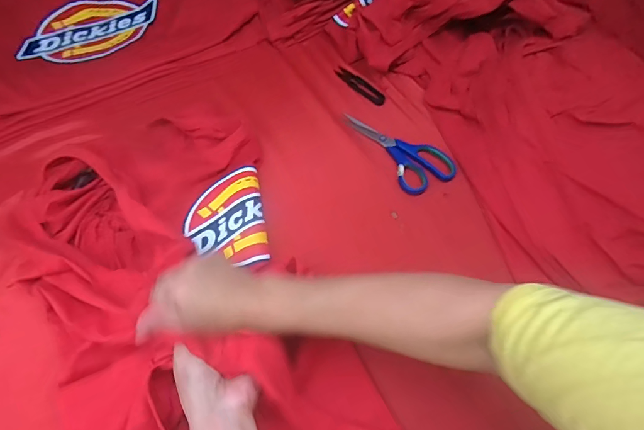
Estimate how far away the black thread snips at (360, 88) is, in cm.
57.7
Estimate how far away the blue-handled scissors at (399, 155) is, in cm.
52.8
